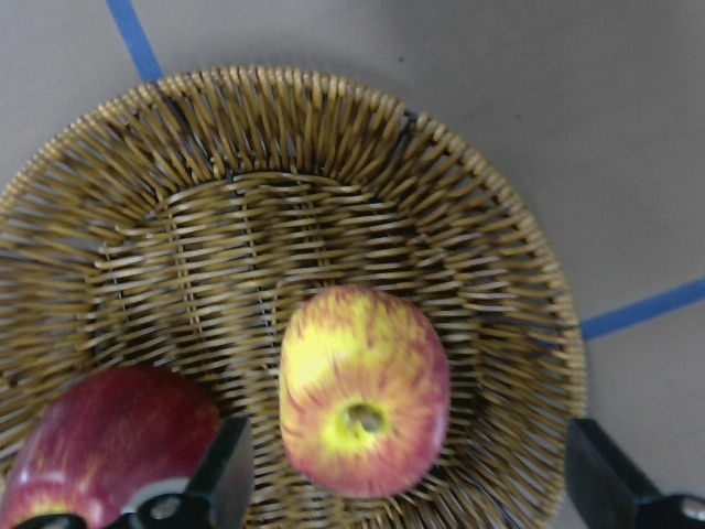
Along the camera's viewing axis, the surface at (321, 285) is 216mm out.
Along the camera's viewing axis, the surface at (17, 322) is 213mm out.
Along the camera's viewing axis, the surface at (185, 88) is 185mm out.
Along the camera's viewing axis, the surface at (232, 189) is 210mm out.
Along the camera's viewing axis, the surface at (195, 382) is 220mm out.
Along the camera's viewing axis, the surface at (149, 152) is 202mm out.
